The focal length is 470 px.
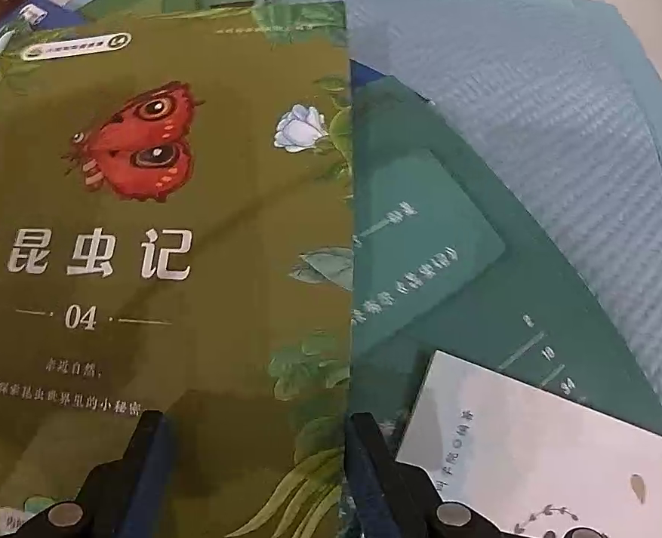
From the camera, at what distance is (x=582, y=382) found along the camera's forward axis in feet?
0.419

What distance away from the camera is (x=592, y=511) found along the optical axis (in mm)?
112

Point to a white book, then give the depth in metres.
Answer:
[579,458], 0.118 metres

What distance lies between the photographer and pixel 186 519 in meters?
0.101

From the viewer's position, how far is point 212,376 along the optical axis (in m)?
0.117

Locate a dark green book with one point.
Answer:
[427, 233]

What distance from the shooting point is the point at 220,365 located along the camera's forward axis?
119 mm

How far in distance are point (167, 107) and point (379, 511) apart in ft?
0.477

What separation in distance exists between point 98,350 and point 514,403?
12.2cm

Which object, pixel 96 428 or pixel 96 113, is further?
pixel 96 113

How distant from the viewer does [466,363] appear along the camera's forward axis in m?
0.131

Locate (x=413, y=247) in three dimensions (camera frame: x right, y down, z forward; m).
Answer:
(0.026, -0.007, 0.145)

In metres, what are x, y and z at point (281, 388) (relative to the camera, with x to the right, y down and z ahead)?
(-0.012, 0.031, 0.117)

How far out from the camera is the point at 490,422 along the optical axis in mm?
124

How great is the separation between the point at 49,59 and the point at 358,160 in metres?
0.146

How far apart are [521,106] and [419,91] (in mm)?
46

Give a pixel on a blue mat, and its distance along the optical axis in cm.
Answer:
(586, 135), 17.7 cm

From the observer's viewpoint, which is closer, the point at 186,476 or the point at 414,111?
the point at 186,476

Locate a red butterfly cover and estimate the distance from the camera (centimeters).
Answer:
[163,256], 13.1 centimeters

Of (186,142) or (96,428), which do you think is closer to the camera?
(96,428)

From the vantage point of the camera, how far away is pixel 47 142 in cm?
14.6
